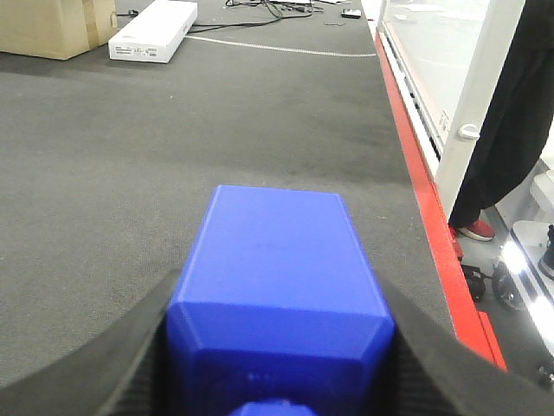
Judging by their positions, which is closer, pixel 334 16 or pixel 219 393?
pixel 219 393

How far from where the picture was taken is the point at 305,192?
0.497 feet

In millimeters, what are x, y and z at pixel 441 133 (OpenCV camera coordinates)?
(269, -100, 704)

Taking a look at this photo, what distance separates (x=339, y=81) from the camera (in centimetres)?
104.3

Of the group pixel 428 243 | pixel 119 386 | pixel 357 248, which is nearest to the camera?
pixel 119 386

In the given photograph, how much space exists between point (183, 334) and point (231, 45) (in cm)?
125.9

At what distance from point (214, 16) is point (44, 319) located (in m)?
1.406

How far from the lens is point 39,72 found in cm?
93.4

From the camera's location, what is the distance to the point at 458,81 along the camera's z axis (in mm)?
634

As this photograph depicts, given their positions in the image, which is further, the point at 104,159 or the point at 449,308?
the point at 104,159

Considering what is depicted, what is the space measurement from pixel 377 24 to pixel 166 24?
0.858m

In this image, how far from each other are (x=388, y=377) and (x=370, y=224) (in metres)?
0.466

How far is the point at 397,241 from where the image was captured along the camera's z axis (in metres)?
0.521

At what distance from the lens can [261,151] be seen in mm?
702

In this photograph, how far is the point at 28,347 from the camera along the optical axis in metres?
0.360

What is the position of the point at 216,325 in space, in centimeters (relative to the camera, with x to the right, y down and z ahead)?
(-1.2, 2.6, 8.6)

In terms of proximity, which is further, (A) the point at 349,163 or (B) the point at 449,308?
(A) the point at 349,163

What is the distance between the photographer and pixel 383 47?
1384 mm

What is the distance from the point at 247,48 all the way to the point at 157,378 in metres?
1.251

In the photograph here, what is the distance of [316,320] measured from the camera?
0.283 feet

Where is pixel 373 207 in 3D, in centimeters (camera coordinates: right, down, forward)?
(13.1, 1.8, 58.2)

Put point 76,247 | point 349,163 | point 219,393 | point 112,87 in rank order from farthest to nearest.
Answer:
point 112,87 > point 349,163 > point 76,247 > point 219,393

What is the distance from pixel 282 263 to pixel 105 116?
0.751m
